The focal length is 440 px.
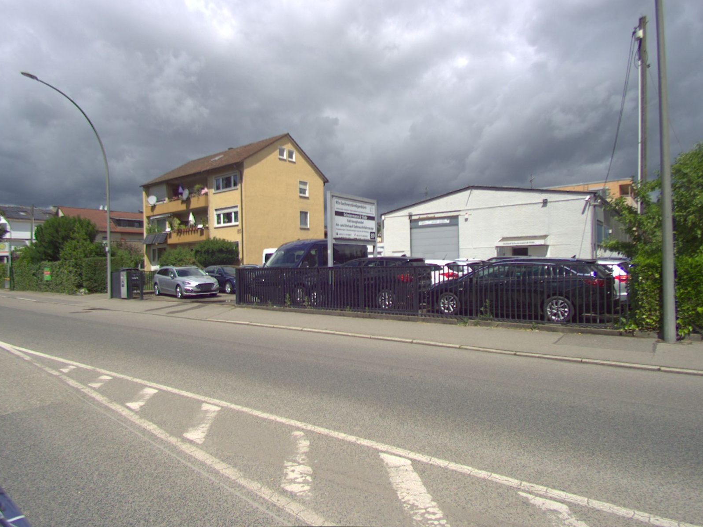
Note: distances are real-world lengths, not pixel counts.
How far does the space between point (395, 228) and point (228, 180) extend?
14878 millimetres

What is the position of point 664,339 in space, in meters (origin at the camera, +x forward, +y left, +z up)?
(8.30, -5.67, -1.34)

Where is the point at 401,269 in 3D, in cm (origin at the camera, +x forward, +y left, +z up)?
(1172, -131, -16)

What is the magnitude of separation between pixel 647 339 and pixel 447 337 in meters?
3.56

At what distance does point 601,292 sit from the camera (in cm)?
913

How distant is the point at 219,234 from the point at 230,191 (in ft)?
11.6

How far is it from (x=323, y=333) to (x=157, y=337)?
367 cm

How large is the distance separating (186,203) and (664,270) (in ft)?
116

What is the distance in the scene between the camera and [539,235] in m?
29.2

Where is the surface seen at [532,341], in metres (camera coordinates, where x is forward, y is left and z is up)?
(8.56, -3.44, -1.44)

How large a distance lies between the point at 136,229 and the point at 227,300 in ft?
181

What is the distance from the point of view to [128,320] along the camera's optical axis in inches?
509

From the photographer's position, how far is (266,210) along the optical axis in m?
35.0

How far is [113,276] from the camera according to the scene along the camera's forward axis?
823 inches

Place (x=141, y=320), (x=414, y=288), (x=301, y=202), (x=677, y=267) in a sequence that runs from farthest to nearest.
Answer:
(x=301, y=202) → (x=141, y=320) → (x=414, y=288) → (x=677, y=267)

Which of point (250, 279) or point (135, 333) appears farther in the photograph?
point (250, 279)

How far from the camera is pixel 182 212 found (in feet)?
126

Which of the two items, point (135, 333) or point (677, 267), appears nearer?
point (677, 267)

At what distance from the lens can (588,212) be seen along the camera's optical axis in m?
27.6

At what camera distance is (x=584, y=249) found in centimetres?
2773

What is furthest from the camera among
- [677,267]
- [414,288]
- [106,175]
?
[106,175]

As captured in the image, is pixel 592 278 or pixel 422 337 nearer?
pixel 422 337

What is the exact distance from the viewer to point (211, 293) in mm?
19888
